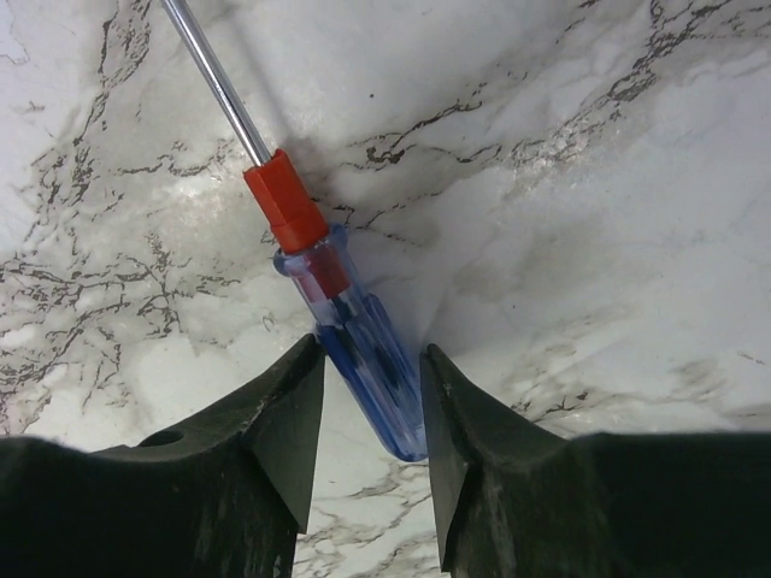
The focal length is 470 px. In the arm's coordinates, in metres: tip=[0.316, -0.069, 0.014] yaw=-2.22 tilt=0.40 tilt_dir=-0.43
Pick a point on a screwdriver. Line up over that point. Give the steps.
Screwdriver: pixel (354, 330)
Where the gripper would land: (370, 354)
Offset right in the picture ≈ -0.003 m
Offset up in the picture ≈ 0.017 m
Picture right, in the arm's axes = (cos(yaw), sin(yaw)) = (cos(-2.22), sin(-2.22)) = (-0.605, -0.797)
Picture up, in the arm's axes = (-sin(yaw), cos(yaw)) = (0.797, -0.605)
Move = offset right * picture right + offset up * picture up = -0.003 * (-0.605, -0.797) + 0.017 * (0.797, -0.605) = (0.015, -0.008) m
New position = tip + move = (0.316, -0.069) + (0.015, -0.008) = (0.331, -0.077) m
Length of the move = sqrt(0.015^2 + (-0.008)^2) = 0.017 m
Lined up before moving (within 0.02 m)? 0.017 < 0.02, so yes
